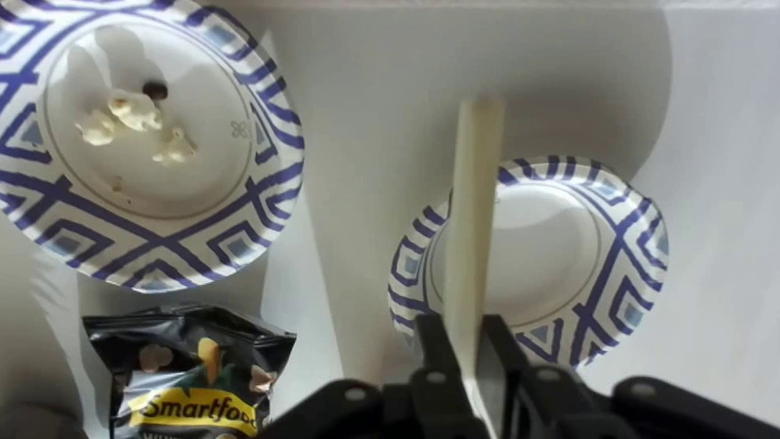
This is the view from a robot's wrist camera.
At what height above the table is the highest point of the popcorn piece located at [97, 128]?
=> 0.018 meters.
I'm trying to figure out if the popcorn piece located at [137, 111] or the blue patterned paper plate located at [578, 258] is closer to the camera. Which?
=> The popcorn piece.
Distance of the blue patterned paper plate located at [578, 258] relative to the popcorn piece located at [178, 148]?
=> 0.235 meters.
